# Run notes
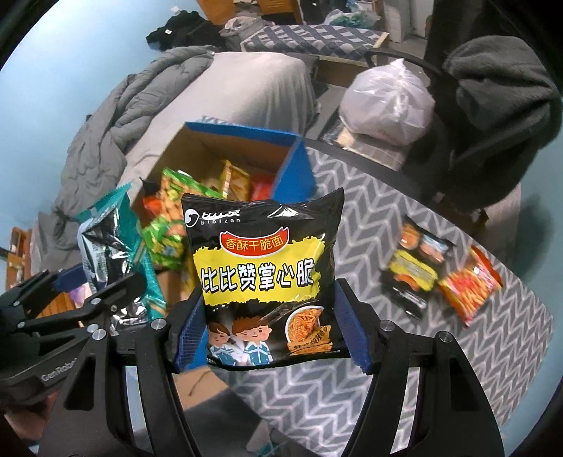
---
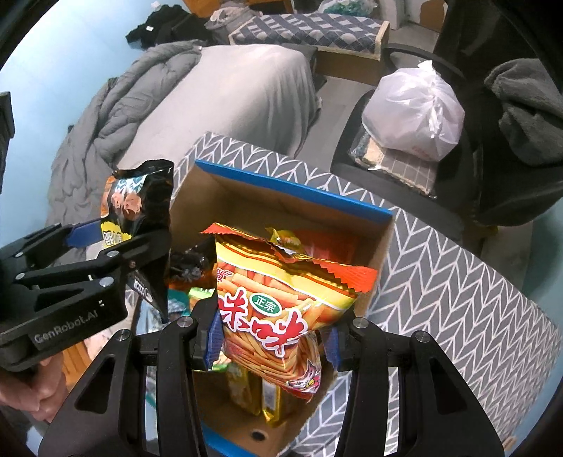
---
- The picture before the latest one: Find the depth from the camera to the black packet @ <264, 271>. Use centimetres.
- 9.9 cm
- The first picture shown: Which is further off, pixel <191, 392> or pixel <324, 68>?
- pixel <324, 68>
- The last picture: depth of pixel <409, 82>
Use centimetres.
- 33.3 cm
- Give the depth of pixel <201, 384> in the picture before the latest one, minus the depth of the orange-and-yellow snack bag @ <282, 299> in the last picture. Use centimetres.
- 83.1 cm
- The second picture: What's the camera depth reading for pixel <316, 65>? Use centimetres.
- 113.3 cm
